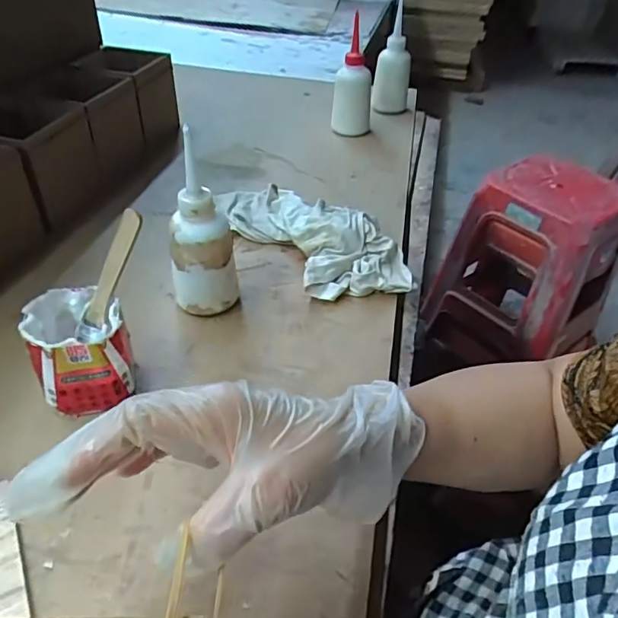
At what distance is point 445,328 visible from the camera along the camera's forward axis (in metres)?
1.411

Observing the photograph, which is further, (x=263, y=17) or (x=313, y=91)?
(x=263, y=17)

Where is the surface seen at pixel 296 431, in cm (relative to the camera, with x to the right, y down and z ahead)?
(-0.6, 5.9, 25.0)

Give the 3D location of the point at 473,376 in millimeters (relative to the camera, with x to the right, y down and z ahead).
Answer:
(116, 48, 368)

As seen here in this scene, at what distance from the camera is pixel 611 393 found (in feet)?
0.899

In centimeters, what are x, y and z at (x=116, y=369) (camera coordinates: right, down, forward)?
(-14.6, 4.6, 39.3)

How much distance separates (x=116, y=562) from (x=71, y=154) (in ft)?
1.540

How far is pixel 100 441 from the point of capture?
0.226 meters

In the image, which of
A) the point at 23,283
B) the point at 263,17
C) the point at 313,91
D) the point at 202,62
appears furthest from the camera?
the point at 263,17

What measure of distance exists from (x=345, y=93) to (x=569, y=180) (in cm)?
65.6

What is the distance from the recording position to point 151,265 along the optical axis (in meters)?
0.656

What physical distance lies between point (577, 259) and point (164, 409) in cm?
107.0

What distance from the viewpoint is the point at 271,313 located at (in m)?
0.517

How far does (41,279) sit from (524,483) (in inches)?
19.81

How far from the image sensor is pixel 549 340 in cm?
120.8

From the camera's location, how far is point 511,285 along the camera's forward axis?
166.7 cm

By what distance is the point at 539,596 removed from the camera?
0.219m

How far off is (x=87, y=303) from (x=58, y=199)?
25.0 cm

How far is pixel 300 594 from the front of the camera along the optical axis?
313mm

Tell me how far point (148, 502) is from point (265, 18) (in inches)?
68.84

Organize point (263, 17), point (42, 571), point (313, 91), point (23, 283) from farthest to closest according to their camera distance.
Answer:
point (263, 17) → point (313, 91) → point (23, 283) → point (42, 571)

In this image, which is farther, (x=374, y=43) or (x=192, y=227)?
(x=374, y=43)

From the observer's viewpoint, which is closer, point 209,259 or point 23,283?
point 209,259
